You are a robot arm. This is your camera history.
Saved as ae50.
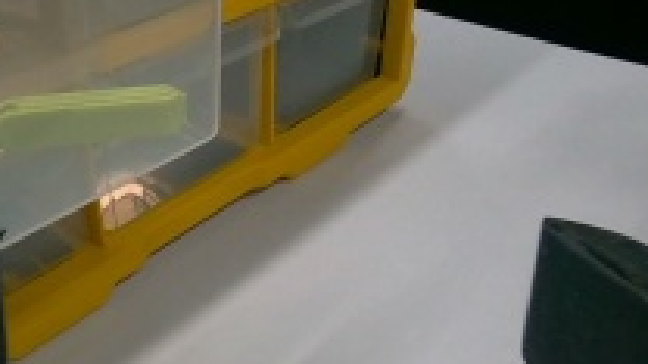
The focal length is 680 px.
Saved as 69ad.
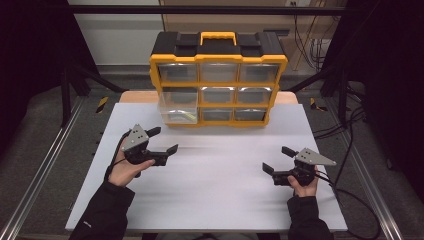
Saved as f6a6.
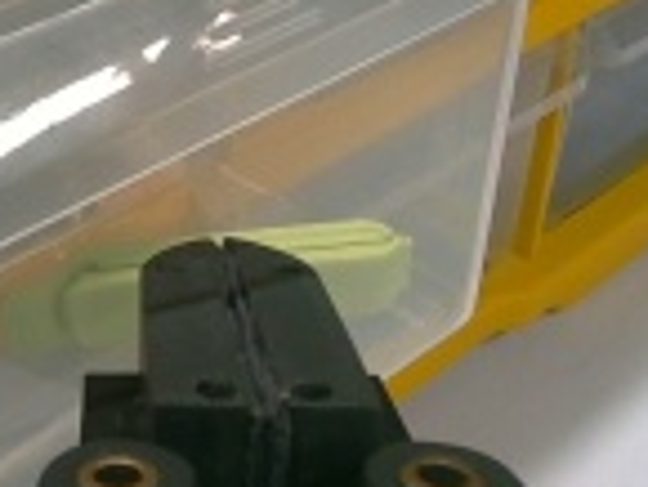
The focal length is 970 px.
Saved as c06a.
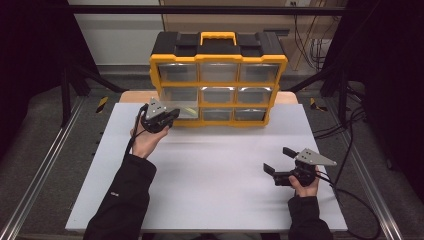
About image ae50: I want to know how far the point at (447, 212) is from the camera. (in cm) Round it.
39
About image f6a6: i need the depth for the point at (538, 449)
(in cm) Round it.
30
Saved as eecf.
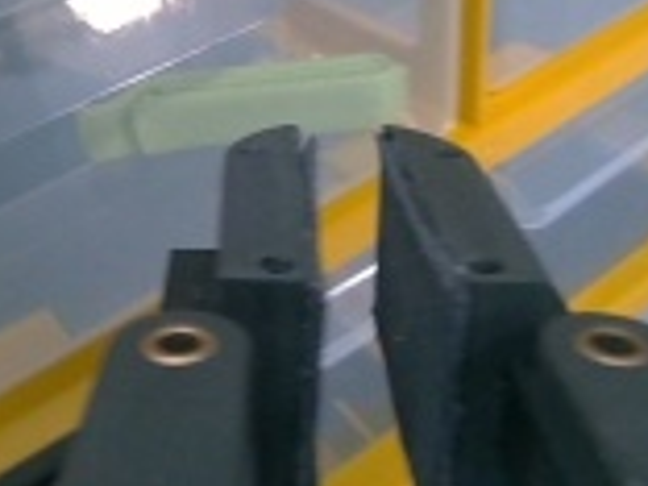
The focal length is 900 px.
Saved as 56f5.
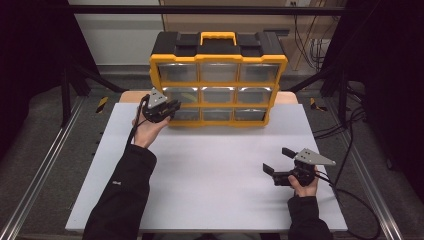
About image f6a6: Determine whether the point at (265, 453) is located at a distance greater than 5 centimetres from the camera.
Yes
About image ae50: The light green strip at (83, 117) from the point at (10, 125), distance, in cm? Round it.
2
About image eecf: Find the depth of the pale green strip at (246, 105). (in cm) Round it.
13
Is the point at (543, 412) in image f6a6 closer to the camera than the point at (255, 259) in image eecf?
No
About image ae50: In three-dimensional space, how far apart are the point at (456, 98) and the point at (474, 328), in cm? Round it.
23
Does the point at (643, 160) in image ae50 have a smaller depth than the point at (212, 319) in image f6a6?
No
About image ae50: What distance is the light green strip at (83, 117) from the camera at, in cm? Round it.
16
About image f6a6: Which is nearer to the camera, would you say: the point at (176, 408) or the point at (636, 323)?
point at (176, 408)
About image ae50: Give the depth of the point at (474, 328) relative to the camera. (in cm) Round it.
32
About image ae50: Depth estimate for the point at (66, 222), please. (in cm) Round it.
29
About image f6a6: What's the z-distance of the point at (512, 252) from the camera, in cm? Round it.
33
